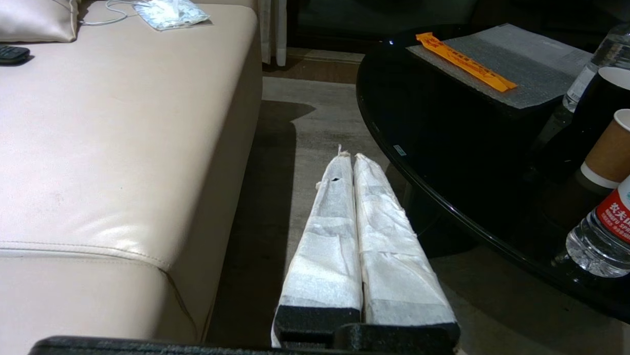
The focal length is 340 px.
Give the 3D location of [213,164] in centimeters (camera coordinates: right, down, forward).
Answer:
(-15.7, -1.9, 51.5)

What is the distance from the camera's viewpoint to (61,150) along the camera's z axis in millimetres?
466

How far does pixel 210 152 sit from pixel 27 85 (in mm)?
350

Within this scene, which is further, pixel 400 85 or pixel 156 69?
pixel 400 85

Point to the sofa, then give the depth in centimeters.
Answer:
[119,136], 49.5 centimeters

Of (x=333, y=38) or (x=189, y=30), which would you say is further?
(x=333, y=38)

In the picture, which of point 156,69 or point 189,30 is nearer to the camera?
point 156,69

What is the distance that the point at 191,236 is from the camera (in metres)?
0.429

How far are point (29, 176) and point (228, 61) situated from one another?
0.401m

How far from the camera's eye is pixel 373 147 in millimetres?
1241

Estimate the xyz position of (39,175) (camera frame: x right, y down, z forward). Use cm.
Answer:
(-35.6, -0.3, 43.3)

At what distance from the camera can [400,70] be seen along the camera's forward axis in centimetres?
73.2

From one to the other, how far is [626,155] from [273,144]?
965mm

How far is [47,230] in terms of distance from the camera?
0.378m

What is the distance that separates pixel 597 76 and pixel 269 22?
1.250 m

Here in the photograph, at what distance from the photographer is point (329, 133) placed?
1288 mm

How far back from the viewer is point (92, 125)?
0.506m

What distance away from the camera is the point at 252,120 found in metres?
0.882
